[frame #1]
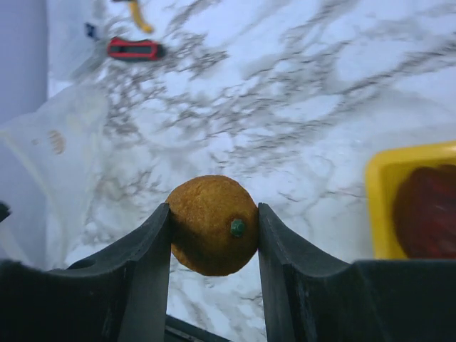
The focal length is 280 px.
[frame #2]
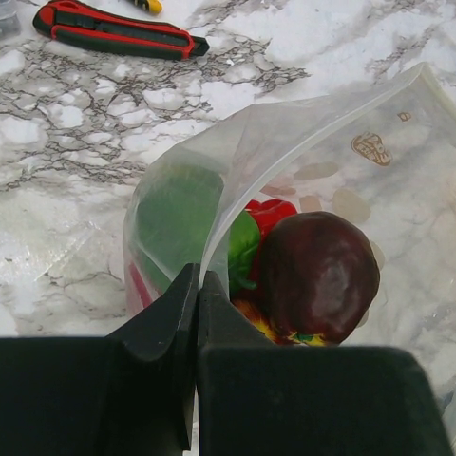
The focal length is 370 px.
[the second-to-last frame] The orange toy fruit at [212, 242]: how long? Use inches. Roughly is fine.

I'd guess 2in.

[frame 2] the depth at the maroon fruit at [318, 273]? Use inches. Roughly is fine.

Maybe 8in.

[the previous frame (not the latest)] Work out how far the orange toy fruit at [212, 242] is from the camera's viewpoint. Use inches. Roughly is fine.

Somewhere near 5in.

